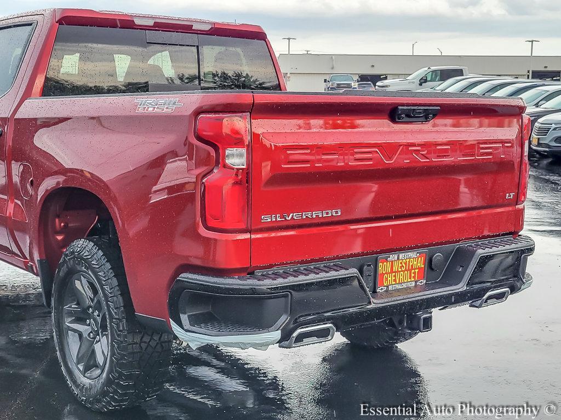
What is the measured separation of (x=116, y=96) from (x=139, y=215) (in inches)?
26.4

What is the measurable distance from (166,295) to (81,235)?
126 cm

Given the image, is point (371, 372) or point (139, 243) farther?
point (371, 372)

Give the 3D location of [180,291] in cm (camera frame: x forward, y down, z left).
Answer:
(333, 36, 44)

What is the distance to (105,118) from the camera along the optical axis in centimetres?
374

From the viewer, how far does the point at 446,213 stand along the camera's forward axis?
157 inches

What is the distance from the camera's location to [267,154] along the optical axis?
3.25 metres

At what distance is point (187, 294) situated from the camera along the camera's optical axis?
10.9 feet

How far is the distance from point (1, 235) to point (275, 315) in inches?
97.3

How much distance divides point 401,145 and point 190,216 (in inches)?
44.3

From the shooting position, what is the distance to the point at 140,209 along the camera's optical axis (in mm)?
3484

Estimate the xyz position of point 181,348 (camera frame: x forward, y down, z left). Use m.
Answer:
(5.07, 0.94, 0.67)

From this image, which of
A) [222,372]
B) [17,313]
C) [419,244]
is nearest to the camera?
[419,244]

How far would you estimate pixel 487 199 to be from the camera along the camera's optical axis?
4.15 m

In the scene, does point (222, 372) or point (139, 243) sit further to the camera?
point (222, 372)

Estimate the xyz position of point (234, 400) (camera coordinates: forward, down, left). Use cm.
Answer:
(420, 107, 26)

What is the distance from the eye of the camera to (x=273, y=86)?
18.4 ft

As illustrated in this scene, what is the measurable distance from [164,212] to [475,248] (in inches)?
66.8

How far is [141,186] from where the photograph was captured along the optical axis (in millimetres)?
3479

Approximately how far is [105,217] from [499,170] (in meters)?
2.20

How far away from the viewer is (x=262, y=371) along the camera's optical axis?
15.2 feet

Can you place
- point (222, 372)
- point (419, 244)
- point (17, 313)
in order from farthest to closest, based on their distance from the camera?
point (17, 313) > point (222, 372) > point (419, 244)

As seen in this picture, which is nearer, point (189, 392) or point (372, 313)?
point (372, 313)
